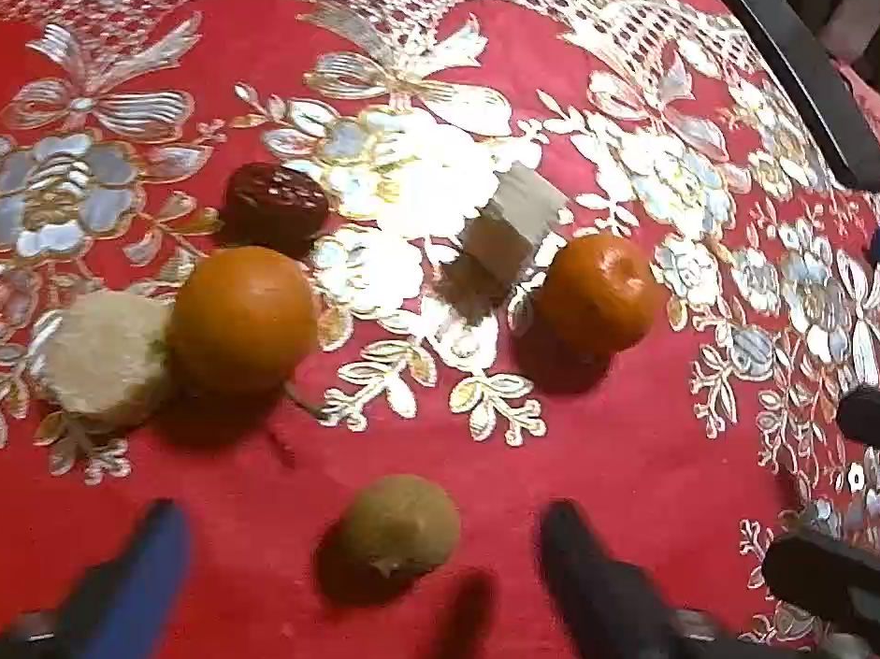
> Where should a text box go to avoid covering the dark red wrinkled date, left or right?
right
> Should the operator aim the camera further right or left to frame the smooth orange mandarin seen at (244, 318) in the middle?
left
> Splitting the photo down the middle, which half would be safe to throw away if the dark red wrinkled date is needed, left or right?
right
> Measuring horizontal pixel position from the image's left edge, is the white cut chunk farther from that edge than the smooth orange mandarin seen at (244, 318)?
yes
